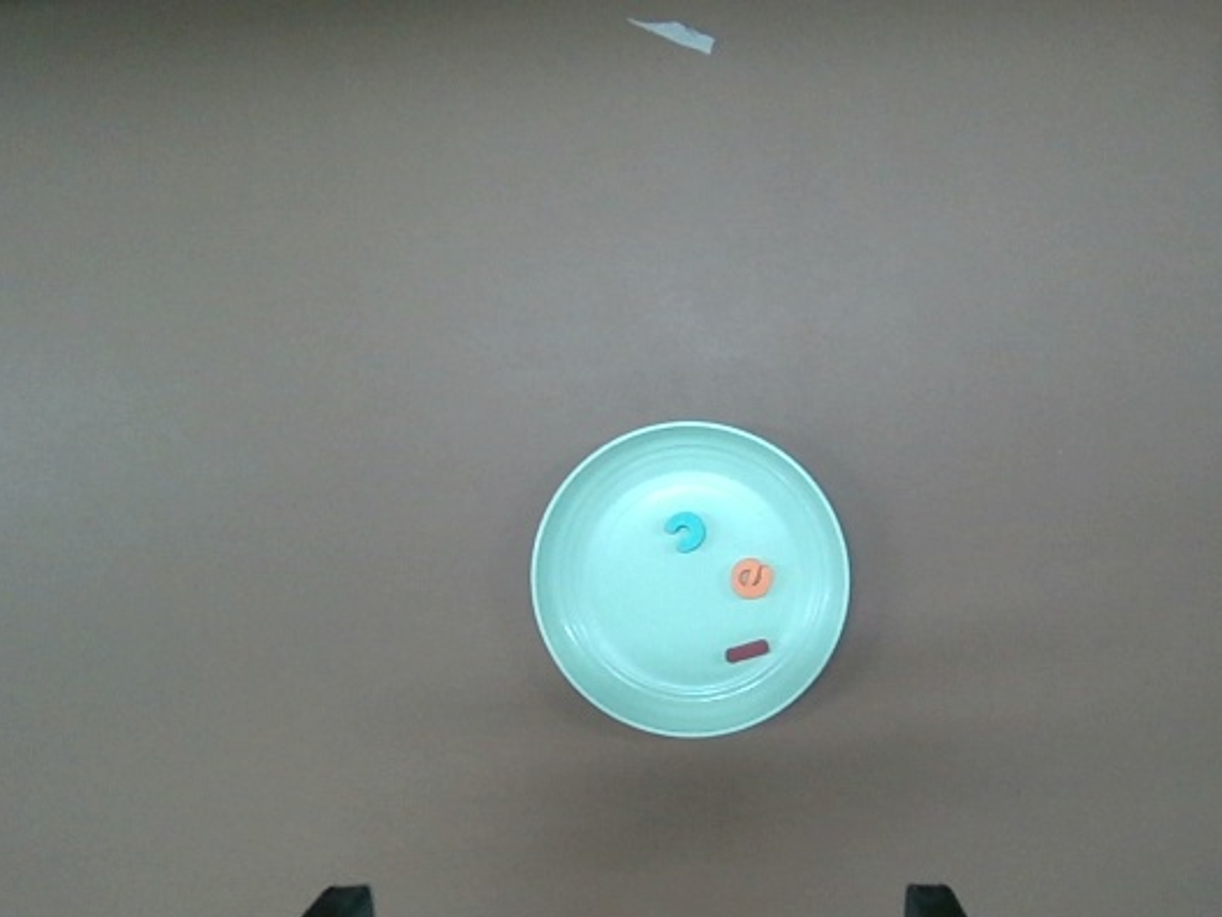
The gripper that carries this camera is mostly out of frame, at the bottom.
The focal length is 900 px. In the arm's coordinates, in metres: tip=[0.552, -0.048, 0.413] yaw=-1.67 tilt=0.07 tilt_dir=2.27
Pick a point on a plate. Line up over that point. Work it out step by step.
Plate: pixel (688, 554)
Going straight down, the gripper lands at: (715, 573)
Offset right in the picture ≈ -0.017 m
Offset up in the picture ≈ 0.012 m
Picture right, in the arm's axes = (cos(yaw), sin(yaw)) = (cos(-1.67), sin(-1.67)) = (-0.099, -0.995)
Picture up, in the arm's axes = (-sin(yaw), cos(yaw)) = (0.995, -0.099)
Move = offset right × picture right + offset up × picture up = -0.017 × (-0.099, -0.995) + 0.012 × (0.995, -0.099) = (0.014, 0.016) m
New position = tip + move = (0.552, -0.048) + (0.014, 0.016) = (0.566, -0.032) m
Length of the move = √(0.014² + 0.016²) = 0.021 m
Already lined up (within 0.02 m)? 0.021 ≥ 0.02, so no
